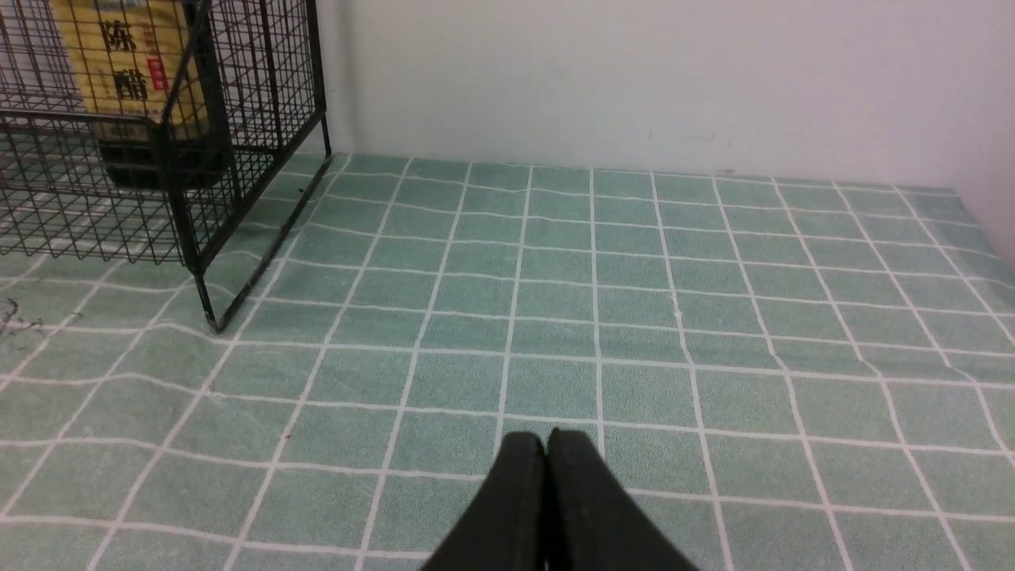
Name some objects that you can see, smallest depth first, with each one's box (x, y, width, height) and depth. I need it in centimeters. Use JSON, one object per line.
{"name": "black vinegar bottle", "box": [51, 0, 181, 190], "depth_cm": 39.1}
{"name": "black wire basket", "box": [0, 0, 331, 332], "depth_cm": 40.5}

